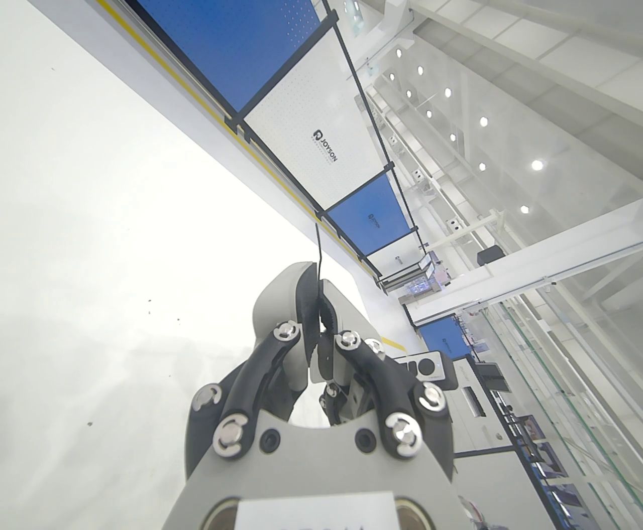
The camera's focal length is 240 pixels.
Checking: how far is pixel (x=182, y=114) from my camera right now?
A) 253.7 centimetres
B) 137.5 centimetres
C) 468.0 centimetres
B
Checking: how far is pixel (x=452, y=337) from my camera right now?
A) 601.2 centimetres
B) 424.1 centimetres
B
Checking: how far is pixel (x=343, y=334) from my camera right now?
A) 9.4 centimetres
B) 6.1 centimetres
A
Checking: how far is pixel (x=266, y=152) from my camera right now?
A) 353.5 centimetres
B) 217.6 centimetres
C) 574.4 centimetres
B
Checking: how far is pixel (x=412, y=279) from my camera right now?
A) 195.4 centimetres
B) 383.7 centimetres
B
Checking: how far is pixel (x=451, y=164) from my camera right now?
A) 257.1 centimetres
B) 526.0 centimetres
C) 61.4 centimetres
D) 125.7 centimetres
B
